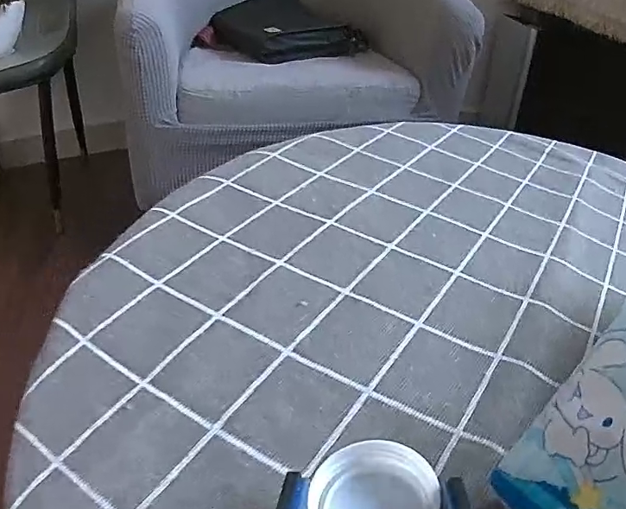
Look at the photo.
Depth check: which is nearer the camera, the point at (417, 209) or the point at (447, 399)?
the point at (447, 399)
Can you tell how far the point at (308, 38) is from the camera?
111.0 cm
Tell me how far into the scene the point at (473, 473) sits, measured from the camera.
14.2 cm
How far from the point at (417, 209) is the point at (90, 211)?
118.2 cm
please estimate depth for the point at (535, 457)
12.1 cm
